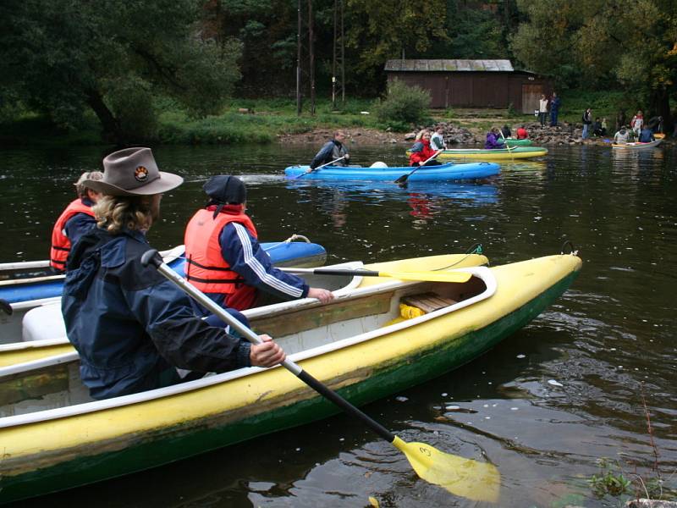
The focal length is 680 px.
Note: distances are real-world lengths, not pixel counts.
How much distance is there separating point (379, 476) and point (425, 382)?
51.9 inches

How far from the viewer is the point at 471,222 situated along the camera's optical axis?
11.7 metres

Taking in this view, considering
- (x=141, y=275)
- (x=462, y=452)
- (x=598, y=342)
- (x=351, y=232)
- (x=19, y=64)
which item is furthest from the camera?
(x=19, y=64)

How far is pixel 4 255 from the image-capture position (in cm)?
949

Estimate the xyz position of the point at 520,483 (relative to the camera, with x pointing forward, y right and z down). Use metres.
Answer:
(3.98, 1.06, 1.34)

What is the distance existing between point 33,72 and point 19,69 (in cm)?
47

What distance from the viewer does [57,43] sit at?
873 inches

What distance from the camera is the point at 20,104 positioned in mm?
26719

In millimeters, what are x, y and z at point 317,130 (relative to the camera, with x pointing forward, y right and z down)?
(31641, -961, -5705)

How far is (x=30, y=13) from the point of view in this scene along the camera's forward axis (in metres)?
21.8

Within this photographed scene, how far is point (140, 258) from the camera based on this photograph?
3.14 metres

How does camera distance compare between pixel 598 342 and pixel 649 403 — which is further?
pixel 598 342

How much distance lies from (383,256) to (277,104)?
31.4m

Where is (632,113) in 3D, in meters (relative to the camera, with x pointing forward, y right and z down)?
(31.80, 13.69, -6.52)

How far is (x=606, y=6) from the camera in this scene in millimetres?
28203

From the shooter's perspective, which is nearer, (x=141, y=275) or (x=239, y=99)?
(x=141, y=275)

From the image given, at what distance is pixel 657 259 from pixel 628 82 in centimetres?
2625

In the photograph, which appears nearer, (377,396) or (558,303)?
(377,396)

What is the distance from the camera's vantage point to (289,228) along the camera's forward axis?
37.7 feet

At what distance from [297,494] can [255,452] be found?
52 centimetres

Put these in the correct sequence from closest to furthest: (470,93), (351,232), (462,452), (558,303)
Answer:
1. (462,452)
2. (558,303)
3. (351,232)
4. (470,93)

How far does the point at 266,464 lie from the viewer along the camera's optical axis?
167 inches

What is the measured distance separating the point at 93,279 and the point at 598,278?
649 centimetres
